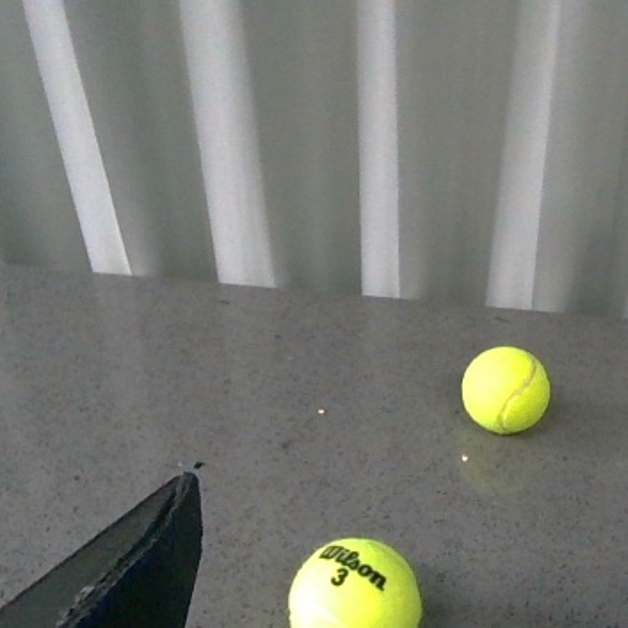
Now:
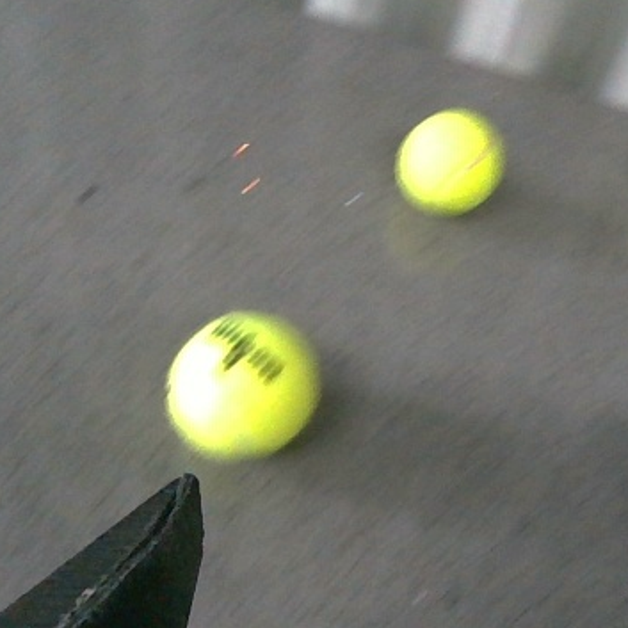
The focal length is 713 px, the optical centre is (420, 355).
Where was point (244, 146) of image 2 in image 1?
[324, 408]
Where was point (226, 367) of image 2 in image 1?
[336, 583]
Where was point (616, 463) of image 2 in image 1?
out of view
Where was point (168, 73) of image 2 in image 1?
[254, 362]
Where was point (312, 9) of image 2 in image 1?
[366, 293]
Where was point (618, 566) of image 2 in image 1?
out of view
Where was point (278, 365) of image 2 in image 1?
[382, 578]
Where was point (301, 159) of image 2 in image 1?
[374, 410]
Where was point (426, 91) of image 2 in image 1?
[473, 339]
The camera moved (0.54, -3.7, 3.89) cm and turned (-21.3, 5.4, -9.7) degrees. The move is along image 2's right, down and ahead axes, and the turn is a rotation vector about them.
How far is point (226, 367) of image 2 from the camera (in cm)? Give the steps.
Same point in image 1: (336, 583)
Lens distortion: small
Without the rotation = (336, 583) rotated by (21.3, -5.4, 9.7) degrees = (257, 291)
Disparity in y = 291 − 367 = -76 px
Pixels from centre = 291 − 355 = -64 px
Depth = (focal length × move down − pixels from centre × move ahead) / disparity = (713 × (-3.7) − (-64) × 3.89) / (-76) = (-2638.1 − (-248.96)) / (-76) = -2389.14 / (-76) = 31.4 cm
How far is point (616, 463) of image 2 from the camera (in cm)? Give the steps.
Same point in image 1: out of view, so can't triangulate
Estimated depth ≈ 40.9 cm
